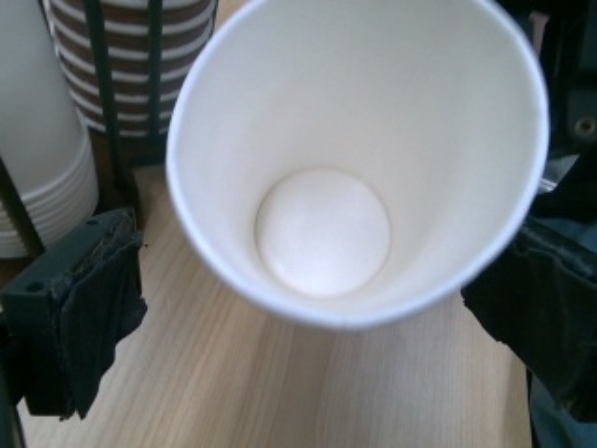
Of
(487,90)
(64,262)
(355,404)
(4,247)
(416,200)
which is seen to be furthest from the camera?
(355,404)

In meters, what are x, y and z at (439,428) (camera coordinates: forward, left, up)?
(0.213, -0.071, -0.104)

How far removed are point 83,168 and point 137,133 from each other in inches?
2.50

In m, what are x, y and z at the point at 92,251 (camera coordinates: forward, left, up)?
(0.074, 0.040, -0.005)

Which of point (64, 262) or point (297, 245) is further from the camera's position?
point (297, 245)

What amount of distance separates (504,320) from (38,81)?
16.2cm

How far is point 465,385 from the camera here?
0.230 metres

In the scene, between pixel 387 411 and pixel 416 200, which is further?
pixel 387 411

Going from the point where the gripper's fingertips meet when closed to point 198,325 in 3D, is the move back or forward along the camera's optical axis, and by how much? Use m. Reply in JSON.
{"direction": "forward", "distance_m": 0.091}

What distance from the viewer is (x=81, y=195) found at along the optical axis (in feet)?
0.604

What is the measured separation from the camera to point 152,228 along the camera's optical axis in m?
0.225

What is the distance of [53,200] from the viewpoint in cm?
16.7

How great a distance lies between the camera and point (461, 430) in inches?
8.49

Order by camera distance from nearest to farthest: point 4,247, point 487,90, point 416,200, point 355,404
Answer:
point 487,90
point 416,200
point 4,247
point 355,404

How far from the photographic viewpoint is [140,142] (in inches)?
9.46

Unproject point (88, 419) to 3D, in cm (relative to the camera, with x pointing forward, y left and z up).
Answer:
(16.8, 9.2, -8.6)

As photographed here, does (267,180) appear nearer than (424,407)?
Yes

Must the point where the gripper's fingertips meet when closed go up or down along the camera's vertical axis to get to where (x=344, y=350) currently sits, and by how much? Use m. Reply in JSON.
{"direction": "down", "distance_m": 0.061}

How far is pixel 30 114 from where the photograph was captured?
13.8cm

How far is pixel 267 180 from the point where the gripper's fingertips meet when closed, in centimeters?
2.6

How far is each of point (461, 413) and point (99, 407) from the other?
181mm

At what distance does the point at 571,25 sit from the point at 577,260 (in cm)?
9.0

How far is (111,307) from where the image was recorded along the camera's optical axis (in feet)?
0.251

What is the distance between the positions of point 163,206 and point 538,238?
0.653 feet

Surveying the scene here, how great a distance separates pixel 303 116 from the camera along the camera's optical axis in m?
0.117

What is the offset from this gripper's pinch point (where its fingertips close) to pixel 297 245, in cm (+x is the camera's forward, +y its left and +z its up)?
(1.5, 0.0, 0.0)
